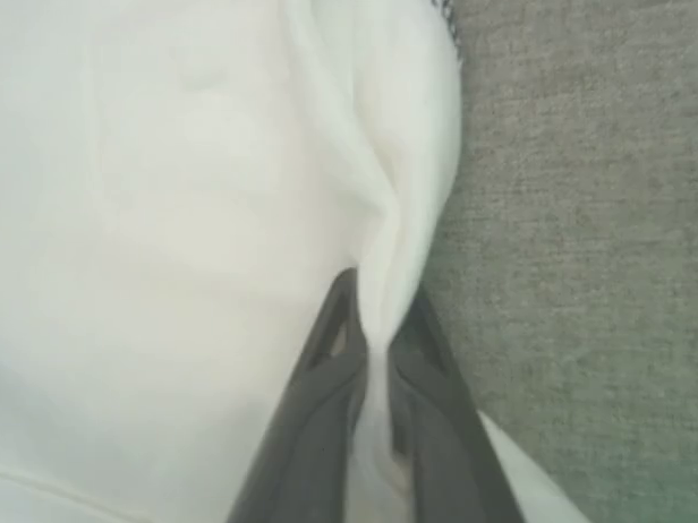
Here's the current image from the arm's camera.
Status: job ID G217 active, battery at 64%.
distance from camera to the point seen at (3, 202) (meters)? Use a full sentence.
Seen from the camera, the point seen at (3, 202) lies at a depth of 0.145 meters.
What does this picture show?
A dark two-fingered gripper is pinching a fold of white cloth, with a grey woven surface to the right.
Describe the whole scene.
White cloth fills the left side of the view, and a gathered fold of it runs down between two dark gripper fingers at the bottom. On the right is a plain grey surface with a woven texture. The close-up is a little blurry, and a bit of dark patterned edging shows near the top.
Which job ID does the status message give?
G217
When you look at this picture and think about how far things are from the camera, which would you say is nearer, the surface at (67, 170) or the surface at (686, 23)? Use a full sentence.
Of the surface at (67, 170) and the surface at (686, 23), the one in front from the camera's view is the surface at (686, 23).
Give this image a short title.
Gripper pinching white fabric
